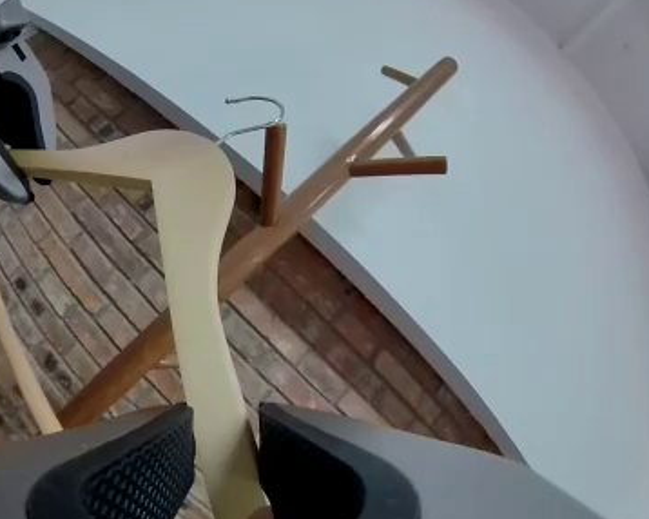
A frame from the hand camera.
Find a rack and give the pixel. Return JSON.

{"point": [329, 176]}

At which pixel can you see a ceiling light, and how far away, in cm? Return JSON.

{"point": null, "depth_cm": null}

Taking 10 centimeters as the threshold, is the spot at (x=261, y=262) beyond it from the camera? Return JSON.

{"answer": true}

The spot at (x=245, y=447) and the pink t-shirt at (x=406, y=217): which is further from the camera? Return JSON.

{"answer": null}

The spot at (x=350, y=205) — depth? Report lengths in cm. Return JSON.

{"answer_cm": 48}

